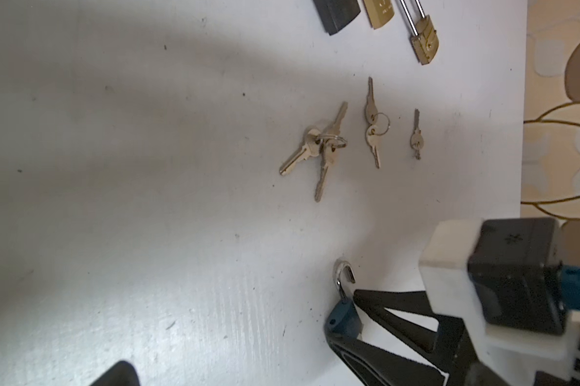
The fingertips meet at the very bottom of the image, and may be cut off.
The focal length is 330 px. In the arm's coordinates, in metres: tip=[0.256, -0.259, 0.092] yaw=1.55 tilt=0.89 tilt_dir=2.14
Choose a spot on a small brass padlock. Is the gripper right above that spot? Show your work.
Small brass padlock: at (379, 8)
Going straight down, the gripper lands at: (175, 314)
Offset right in the image ≈ 0.142 m
Offset up in the image ≈ 0.176 m
Image right, in the arm's axes = (cos(yaw), sin(yaw)) = (cos(1.55), sin(1.55)) = (0.021, 1.000)
Image up, in the arm's axes = (-sin(yaw), cos(yaw)) = (-1.000, 0.021)
Move = offset right * image right + offset up * image up = 0.142 * (0.021, 1.000) + 0.176 * (-1.000, 0.021) = (-0.173, 0.146) m
Target = tip + move = (0.256, -0.259) + (-0.173, 0.146) = (0.083, -0.113) m
Distance to move = sqrt((-0.173)^2 + 0.146^2) = 0.226 m
Lined up (within 0.02 m)? 0.226 >= 0.02, so no
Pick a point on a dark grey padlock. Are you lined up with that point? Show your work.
Dark grey padlock: at (335, 5)
Going straight down, the gripper lands at: (175, 314)
Offset right in the image ≈ 0.093 m
Offset up in the image ≈ 0.160 m
Image right, in the arm's axes = (cos(yaw), sin(yaw)) = (cos(1.55), sin(1.55)) = (0.021, 1.000)
Image up, in the arm's axes = (-sin(yaw), cos(yaw)) = (-1.000, 0.021)
Move = offset right * image right + offset up * image up = 0.093 * (0.021, 1.000) + 0.160 * (-1.000, 0.021) = (-0.158, 0.096) m
Target = tip + move = (0.256, -0.259) + (-0.158, 0.096) = (0.098, -0.163) m
Distance to move = sqrt((-0.158)^2 + 0.096^2) = 0.185 m
Lined up (within 0.02 m)? 0.185 >= 0.02, so no
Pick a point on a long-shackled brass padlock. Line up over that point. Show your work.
Long-shackled brass padlock: at (424, 41)
Going straight down, the gripper lands at: (175, 314)
Offset right in the image ≈ 0.208 m
Offset up in the image ≈ 0.173 m
Image right, in the arm's axes = (cos(yaw), sin(yaw)) = (cos(1.55), sin(1.55)) = (0.021, 1.000)
Image up, in the arm's axes = (-sin(yaw), cos(yaw)) = (-1.000, 0.021)
Move = offset right * image right + offset up * image up = 0.208 * (0.021, 1.000) + 0.173 * (-1.000, 0.021) = (-0.169, 0.212) m
Target = tip + move = (0.256, -0.259) + (-0.169, 0.212) = (0.087, -0.047) m
Distance to move = sqrt((-0.169)^2 + 0.212^2) = 0.271 m
Lined up before the move (within 0.02 m)? 0.271 >= 0.02, so no
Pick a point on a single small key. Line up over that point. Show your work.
Single small key: at (417, 139)
Going straight down, the gripper lands at: (175, 314)
Offset right in the image ≈ 0.217 m
Offset up in the image ≈ 0.097 m
Image right, in the arm's axes = (cos(yaw), sin(yaw)) = (cos(1.55), sin(1.55)) = (0.021, 1.000)
Image up, in the arm's axes = (-sin(yaw), cos(yaw)) = (-1.000, 0.021)
Move = offset right * image right + offset up * image up = 0.217 * (0.021, 1.000) + 0.097 * (-1.000, 0.021) = (-0.092, 0.219) m
Target = tip + move = (0.256, -0.259) + (-0.092, 0.219) = (0.164, -0.040) m
Distance to move = sqrt((-0.092)^2 + 0.219^2) = 0.238 m
Lined up before the move (within 0.02 m)? 0.238 >= 0.02, so no
